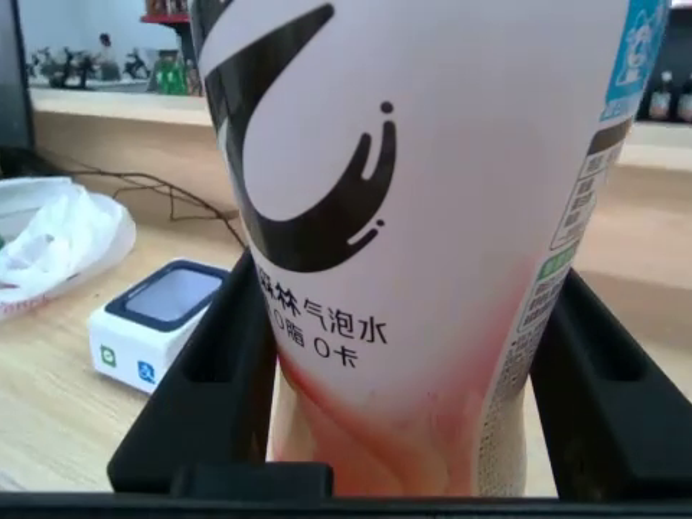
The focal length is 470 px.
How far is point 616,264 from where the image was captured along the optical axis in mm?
520

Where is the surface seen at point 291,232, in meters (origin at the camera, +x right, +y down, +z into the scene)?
(-0.008, -0.004, 0.067)

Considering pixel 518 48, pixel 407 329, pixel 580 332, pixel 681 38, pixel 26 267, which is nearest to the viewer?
pixel 518 48

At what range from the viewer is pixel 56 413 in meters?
0.38

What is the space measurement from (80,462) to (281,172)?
362 mm

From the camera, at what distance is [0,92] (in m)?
0.79

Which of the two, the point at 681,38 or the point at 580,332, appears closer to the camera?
the point at 580,332

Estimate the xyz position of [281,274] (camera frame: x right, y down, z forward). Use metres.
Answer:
(-0.010, 0.002, 0.074)

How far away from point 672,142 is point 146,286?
487mm

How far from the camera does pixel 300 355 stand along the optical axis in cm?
8.4

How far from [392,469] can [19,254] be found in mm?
610

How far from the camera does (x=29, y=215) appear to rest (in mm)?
631

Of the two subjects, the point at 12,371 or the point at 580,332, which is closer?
the point at 580,332

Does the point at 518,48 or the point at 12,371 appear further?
the point at 12,371

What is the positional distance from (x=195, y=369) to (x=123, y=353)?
33.7cm

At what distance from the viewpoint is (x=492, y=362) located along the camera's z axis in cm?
7.6

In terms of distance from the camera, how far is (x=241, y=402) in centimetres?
7.7

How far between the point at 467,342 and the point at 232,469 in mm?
38

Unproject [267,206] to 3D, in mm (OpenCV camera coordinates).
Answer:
(-11, -7, 68)

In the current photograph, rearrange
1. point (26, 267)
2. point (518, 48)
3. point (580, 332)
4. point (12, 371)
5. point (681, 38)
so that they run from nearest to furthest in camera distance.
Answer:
point (518, 48) → point (580, 332) → point (12, 371) → point (26, 267) → point (681, 38)

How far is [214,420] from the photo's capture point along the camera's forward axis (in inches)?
2.90

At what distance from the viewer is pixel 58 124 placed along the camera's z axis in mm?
941

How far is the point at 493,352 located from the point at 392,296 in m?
0.02
